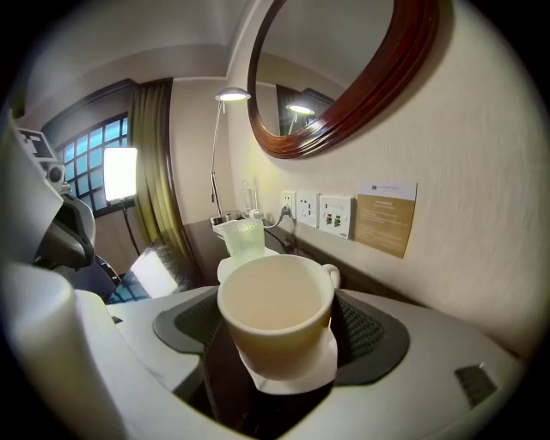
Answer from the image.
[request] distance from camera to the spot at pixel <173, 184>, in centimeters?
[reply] 100.9 centimeters
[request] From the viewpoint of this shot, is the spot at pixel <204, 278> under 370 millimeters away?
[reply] yes
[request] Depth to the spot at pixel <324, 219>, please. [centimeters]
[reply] 30.1 centimeters
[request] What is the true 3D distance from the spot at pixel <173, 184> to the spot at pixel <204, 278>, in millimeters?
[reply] 1221 millimeters
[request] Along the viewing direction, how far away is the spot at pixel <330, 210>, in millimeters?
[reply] 279 millimeters
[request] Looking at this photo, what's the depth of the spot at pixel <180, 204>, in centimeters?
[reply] 108.5 centimeters
